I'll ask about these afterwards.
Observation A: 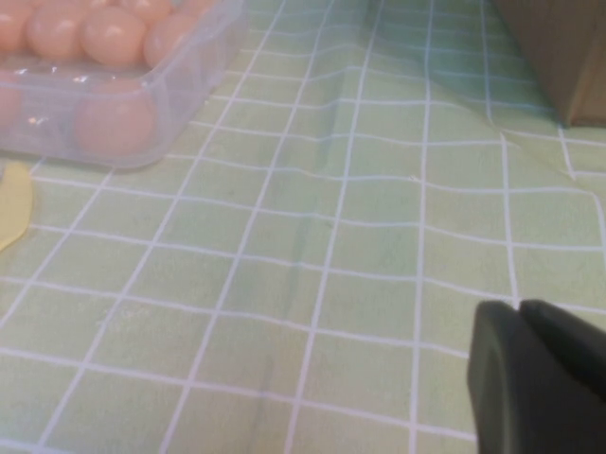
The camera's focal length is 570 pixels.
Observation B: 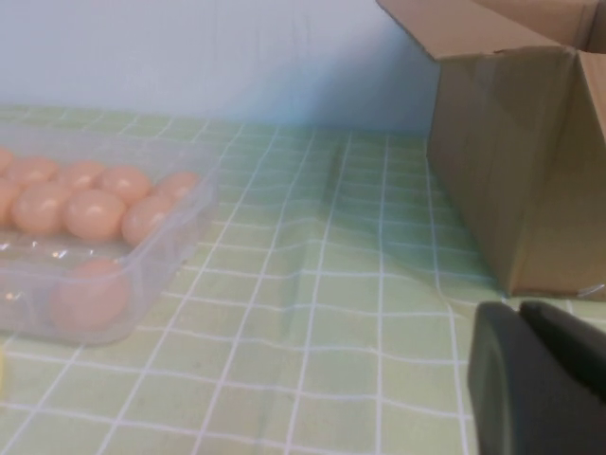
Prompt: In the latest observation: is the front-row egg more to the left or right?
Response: left

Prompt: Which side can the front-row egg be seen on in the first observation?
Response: left

